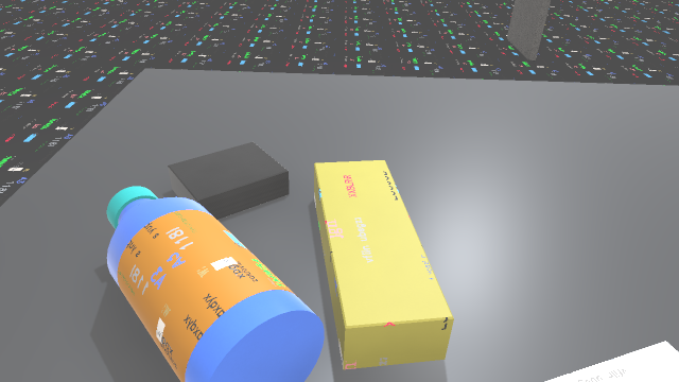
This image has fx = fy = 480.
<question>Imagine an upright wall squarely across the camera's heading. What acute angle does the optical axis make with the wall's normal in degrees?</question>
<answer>approx. 33°</answer>
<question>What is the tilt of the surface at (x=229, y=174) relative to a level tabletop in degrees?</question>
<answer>approx. 0°</answer>
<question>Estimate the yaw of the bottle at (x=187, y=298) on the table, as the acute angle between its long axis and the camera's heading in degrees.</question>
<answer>approx. 42°</answer>
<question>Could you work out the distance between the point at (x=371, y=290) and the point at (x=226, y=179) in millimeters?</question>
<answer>approx. 150mm</answer>
